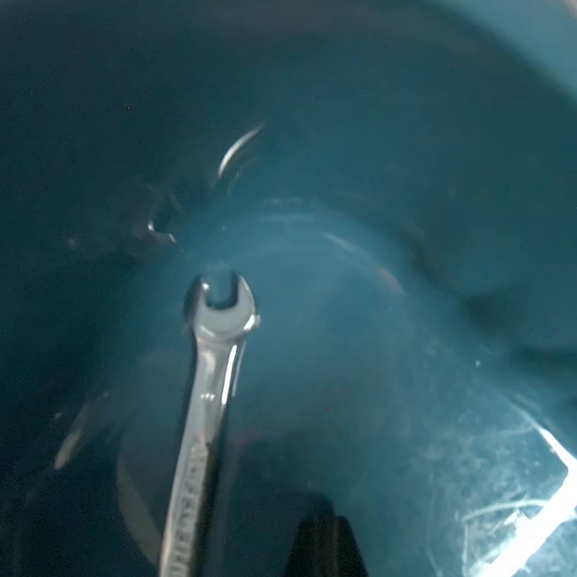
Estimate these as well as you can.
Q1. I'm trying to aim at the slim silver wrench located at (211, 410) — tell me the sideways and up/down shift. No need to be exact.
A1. 3 cm left; 3 cm up

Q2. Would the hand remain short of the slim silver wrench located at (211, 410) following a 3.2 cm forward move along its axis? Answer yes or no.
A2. no

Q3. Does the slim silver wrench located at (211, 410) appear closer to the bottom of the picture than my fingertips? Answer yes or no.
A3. no

